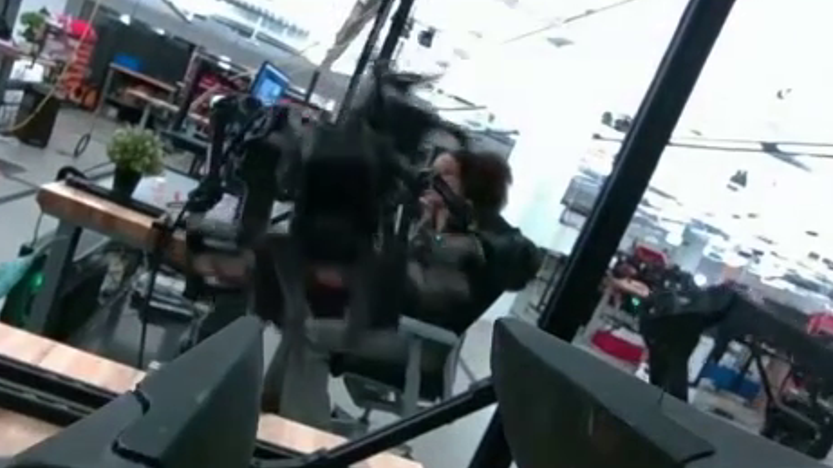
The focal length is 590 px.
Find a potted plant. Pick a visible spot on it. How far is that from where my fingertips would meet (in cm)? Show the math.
Where the fingertips would meet: pixel (388, 347), depth ≈ 11.0 cm
Potted plant: pixel (136, 147), depth ≈ 191.0 cm
Ahead = object depth − fingertip depth = 191.0 − 11.0 = 180.0 cm
Right of the fingertips ≈ -65.7 cm
Down from the fingertips ≈ -33.9 cm
Total distance = √(ahead² + right² + down²) = √(180.0² + (-65.7)² + (-33.9)²) = 194.6 cm
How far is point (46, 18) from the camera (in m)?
4.886
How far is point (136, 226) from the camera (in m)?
1.700
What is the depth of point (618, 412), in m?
0.069
